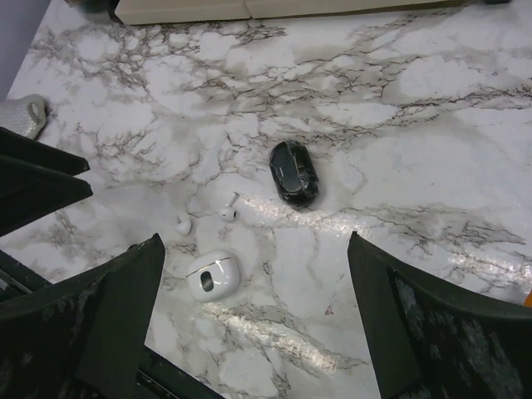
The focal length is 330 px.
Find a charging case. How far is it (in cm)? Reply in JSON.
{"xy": [213, 276], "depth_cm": 30.4}
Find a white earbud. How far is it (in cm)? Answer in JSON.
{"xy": [228, 214], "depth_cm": 33.1}
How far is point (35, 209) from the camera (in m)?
0.231
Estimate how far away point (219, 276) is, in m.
0.303
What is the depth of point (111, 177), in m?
0.431
